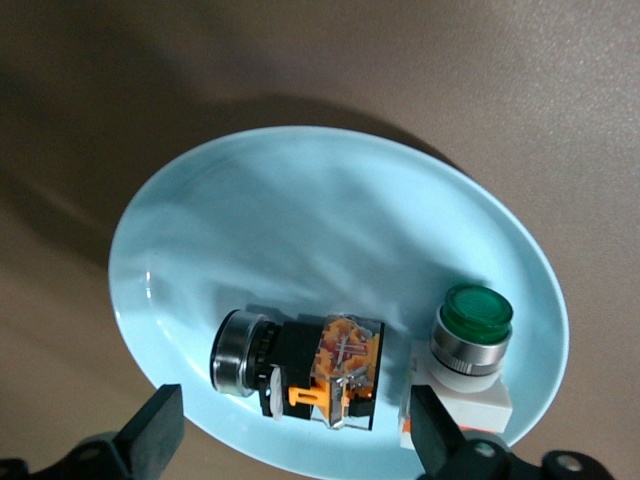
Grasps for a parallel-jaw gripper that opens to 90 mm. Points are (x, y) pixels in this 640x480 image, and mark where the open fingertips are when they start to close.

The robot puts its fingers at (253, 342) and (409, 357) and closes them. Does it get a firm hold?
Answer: No

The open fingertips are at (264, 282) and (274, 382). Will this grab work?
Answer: Yes

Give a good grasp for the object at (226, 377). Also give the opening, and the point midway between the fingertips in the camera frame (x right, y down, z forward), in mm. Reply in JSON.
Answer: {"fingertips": [[215, 330], [405, 343]], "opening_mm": 84, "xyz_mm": [-8, 40, 165]}

